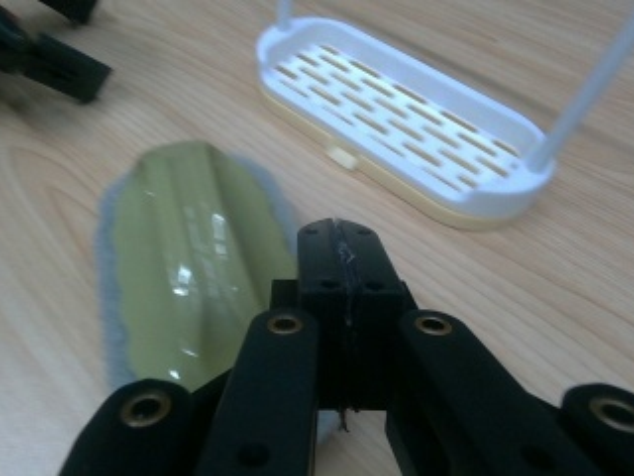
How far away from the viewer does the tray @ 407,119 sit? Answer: 23.1 cm
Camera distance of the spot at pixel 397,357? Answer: 7.7 cm
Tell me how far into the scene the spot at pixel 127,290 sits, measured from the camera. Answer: 14.9 cm
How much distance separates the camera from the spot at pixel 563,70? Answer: 29.2 cm
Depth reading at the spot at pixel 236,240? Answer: 14.5 cm
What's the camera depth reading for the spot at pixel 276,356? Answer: 6.7 cm
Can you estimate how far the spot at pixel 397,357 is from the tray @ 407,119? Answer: 17.8 cm
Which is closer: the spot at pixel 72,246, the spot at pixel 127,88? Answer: the spot at pixel 72,246
